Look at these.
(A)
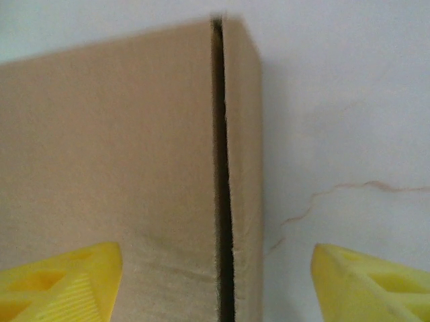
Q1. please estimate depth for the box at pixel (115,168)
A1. Roughly 104 mm from the viewpoint.

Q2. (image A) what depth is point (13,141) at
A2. 126 mm.

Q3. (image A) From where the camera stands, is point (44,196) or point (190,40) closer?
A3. Point (190,40) is the nearer one.

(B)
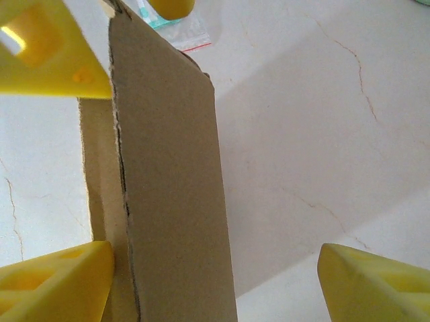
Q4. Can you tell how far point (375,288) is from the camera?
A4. Its depth is about 64 mm.

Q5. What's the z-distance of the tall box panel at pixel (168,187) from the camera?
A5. Approximately 79 mm.

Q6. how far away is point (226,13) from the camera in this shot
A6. 265 mm from the camera.

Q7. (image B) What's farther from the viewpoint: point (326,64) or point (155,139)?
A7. That's point (326,64).

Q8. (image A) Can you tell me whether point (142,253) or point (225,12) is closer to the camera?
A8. The closer one is point (142,253).

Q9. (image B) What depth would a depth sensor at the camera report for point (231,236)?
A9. Depth: 245 mm.

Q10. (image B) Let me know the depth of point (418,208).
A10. Depth: 252 mm.

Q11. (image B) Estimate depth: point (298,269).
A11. Maybe 244 mm.

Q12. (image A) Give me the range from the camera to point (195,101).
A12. I'd say 86 mm.

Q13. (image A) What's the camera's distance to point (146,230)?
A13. The camera is 101 mm from point (146,230).

